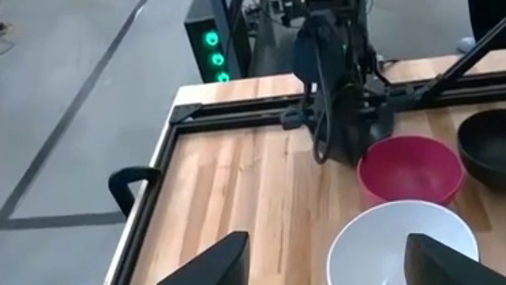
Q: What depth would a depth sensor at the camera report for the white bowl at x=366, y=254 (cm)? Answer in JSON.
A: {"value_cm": 47.3}
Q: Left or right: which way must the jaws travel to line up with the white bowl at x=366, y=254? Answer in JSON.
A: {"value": "right"}
